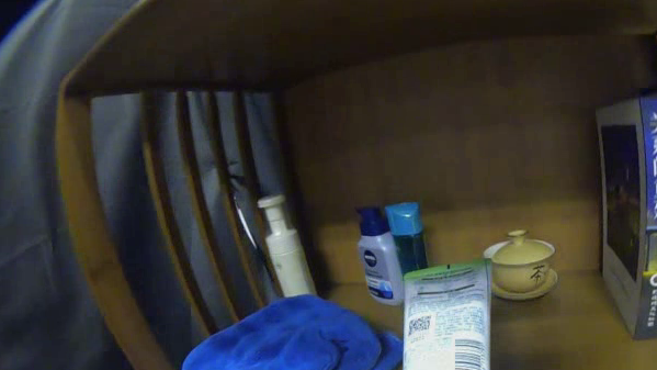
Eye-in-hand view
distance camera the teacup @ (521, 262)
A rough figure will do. 13 inches.
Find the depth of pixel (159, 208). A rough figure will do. 14 inches.
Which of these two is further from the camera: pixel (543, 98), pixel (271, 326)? Pixel (543, 98).
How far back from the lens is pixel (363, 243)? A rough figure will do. 18 inches.
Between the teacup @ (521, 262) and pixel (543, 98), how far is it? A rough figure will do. 10 inches.
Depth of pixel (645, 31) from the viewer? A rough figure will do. 11 inches.
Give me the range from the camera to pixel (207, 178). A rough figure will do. 17 inches.
